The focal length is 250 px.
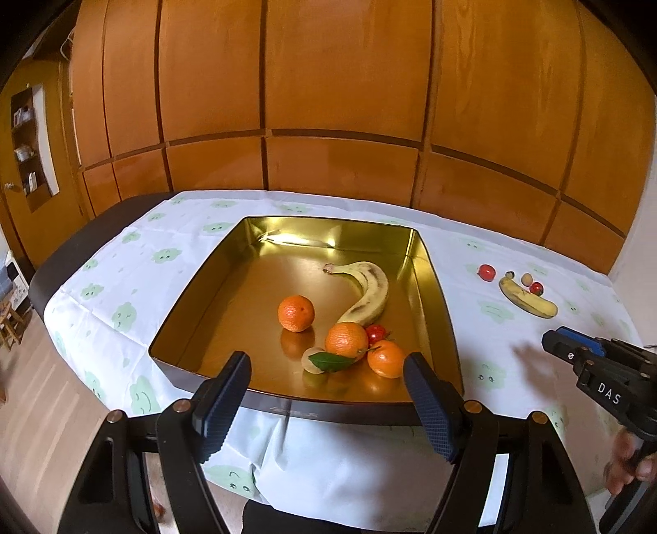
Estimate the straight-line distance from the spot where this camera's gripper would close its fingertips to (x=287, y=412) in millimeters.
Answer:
100

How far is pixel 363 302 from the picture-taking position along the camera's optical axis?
277 millimetres

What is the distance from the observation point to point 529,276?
1.177ft

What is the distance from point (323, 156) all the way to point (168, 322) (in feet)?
1.620

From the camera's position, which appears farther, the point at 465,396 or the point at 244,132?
the point at 244,132

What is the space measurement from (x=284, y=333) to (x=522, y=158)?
61.6 centimetres

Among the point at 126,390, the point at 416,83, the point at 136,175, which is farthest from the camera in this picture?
the point at 136,175

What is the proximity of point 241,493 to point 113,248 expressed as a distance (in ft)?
1.810

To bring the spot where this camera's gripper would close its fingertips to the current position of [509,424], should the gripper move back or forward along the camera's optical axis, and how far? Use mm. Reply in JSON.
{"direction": "back", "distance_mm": 69}

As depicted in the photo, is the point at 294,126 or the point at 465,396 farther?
the point at 294,126

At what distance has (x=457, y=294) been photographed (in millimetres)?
339

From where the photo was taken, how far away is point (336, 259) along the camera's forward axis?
377 millimetres

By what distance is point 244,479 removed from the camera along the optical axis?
0.541 ft

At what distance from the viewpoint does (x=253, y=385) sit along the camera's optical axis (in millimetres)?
223

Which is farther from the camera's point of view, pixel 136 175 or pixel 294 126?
pixel 136 175

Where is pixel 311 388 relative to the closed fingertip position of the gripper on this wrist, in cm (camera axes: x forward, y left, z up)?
(9.5, 1.4, -6.2)

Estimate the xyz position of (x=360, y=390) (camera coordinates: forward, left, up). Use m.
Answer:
(0.226, -0.033, -0.100)

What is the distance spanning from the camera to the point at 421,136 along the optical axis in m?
0.447

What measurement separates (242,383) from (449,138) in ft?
1.894

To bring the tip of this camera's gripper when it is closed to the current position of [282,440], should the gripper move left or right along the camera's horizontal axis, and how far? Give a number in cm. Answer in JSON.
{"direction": "left", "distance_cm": 3.7}

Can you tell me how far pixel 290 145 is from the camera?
536 mm

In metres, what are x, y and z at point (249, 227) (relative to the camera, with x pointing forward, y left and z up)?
(0.386, 0.124, 0.095)

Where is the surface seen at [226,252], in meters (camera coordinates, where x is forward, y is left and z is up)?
(0.335, 0.142, 0.048)

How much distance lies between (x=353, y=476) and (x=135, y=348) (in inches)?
11.05

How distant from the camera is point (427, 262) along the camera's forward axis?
11.97 inches

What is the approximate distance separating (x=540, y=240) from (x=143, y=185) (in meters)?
1.315

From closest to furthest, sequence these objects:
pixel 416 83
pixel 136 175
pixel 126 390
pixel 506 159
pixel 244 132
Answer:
pixel 126 390 → pixel 416 83 → pixel 506 159 → pixel 244 132 → pixel 136 175
